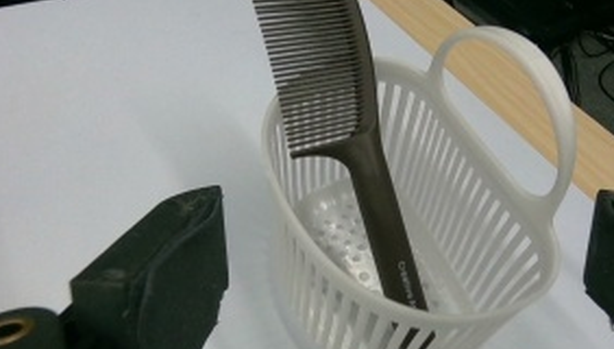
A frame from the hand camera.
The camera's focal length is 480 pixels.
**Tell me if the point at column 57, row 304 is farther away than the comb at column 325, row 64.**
Yes.

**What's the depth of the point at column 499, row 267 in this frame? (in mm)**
205

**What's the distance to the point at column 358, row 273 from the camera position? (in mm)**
258

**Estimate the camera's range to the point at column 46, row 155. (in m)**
0.316

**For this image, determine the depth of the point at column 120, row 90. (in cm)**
35.8

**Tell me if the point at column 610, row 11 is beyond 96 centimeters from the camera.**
Yes.

